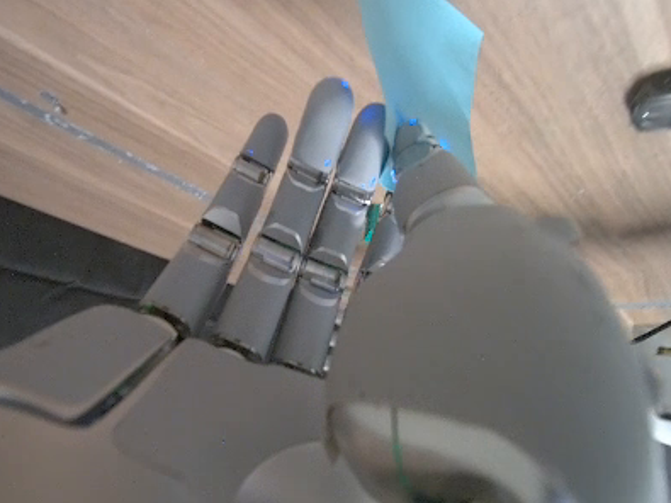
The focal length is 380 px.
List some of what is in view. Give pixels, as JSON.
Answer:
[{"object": "sticky note", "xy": [418, 43]}]

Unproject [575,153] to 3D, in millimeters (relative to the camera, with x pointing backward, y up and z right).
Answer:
(-275, 61, 164)

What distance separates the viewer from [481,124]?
0.262 m

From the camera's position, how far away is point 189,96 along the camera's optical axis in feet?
0.893

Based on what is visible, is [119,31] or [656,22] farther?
[119,31]

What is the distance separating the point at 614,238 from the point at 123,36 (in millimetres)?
426

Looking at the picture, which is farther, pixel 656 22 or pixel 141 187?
pixel 141 187

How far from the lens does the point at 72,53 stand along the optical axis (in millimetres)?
252

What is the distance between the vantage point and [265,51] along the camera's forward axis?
23.2 cm

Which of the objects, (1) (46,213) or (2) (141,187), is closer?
(2) (141,187)

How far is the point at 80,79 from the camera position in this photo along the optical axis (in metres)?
0.273

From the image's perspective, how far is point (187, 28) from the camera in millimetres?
223

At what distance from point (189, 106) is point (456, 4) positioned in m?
0.188

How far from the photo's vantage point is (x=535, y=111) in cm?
24.6

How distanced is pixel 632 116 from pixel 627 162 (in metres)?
0.058

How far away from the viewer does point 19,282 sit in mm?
481

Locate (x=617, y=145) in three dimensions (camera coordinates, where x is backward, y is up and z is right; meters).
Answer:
(-0.263, 0.063, 0.183)

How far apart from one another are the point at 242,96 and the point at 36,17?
0.419 ft
